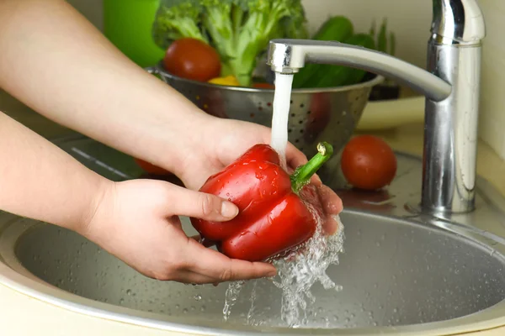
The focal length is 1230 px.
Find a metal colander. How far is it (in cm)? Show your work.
Pixel: (303, 110)
Edge pixels: (148, 70), (355, 123)
Size in the image = √((355 - 148)² + (123 - 70)²) = 214 px
Real size ≈ 23.1 cm
Depth = focal length · real size / size in the image = 1230 · 23.1 / 214 = 132.8 cm
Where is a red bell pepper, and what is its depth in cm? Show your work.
Pixel: (265, 205)
Edge pixels: (216, 244), (332, 151)
Size in the image = √((332 - 216)² + (244 - 151)²) = 149 px
Real size ≈ 13.0 cm
Depth = focal length · real size / size in the image = 1230 · 13.0 / 149 = 107.3 cm
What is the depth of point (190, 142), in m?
1.203
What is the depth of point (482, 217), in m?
1.253
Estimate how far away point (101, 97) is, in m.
1.229
